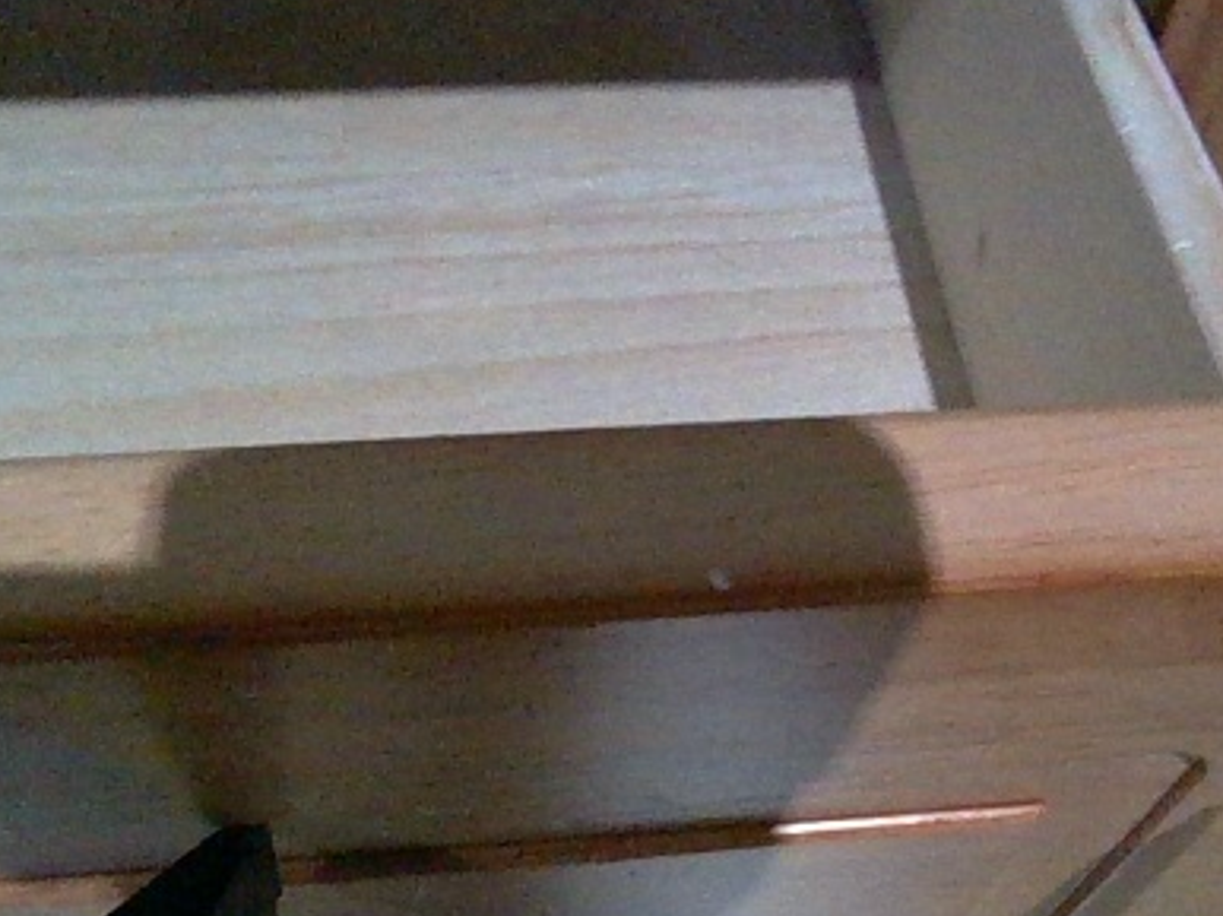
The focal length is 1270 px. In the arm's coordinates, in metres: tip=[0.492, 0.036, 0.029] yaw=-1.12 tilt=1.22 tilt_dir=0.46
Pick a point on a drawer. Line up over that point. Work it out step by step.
Drawer: at (546, 347)
Where the gripper would land: (777, 865)
Gap right in the picture: about -0.033 m
Gap up in the picture: about 0.131 m
Picture right, in the arm's axes = (cos(yaw), sin(yaw)) = (cos(-1.12), sin(-1.12)) = (0.436, -0.900)
Picture up, in the arm's axes = (-sin(yaw), cos(yaw)) = (0.900, 0.436)
Move = gap right * picture right + gap up * picture up = -0.033 * (0.436, -0.900) + 0.131 * (0.900, 0.436) = (0.104, 0.087) m
New position = tip + move = (0.492, 0.036) + (0.104, 0.087) = (0.596, 0.123) m
Distance to move = sqrt(0.104^2 + 0.087^2) = 0.136 m
Lined up already (within 0.02 m)? 0.136 >= 0.02, so no
